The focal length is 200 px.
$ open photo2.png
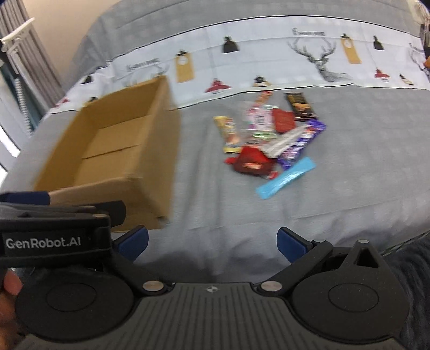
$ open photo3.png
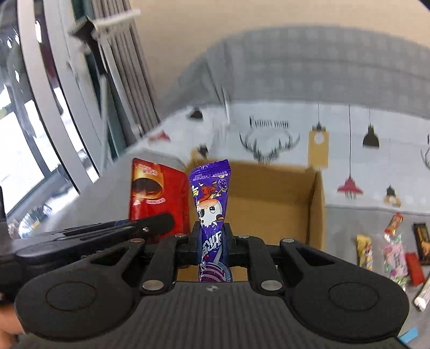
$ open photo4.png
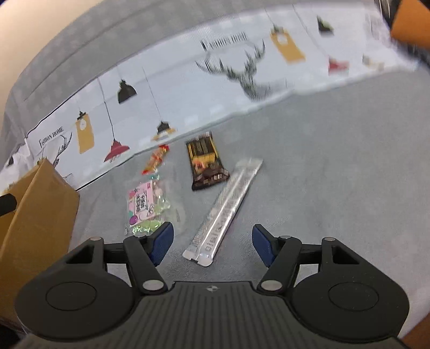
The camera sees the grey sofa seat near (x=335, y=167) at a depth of 24 centimetres.
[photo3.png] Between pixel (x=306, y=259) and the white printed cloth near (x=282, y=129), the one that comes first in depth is pixel (x=306, y=259).
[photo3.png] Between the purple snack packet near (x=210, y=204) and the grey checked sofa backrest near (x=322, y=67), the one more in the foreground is the purple snack packet.
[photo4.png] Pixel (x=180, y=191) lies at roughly 30 centimetres from the camera.
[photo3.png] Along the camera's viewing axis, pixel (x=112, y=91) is 67 centimetres out.
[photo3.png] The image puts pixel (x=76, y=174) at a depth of 82 centimetres.
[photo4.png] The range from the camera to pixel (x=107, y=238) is 27 centimetres.
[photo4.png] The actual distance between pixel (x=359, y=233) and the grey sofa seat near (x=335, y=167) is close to 10 centimetres.
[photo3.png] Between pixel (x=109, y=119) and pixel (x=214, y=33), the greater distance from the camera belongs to pixel (x=109, y=119).
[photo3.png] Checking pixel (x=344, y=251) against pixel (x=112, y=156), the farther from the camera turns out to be pixel (x=112, y=156).
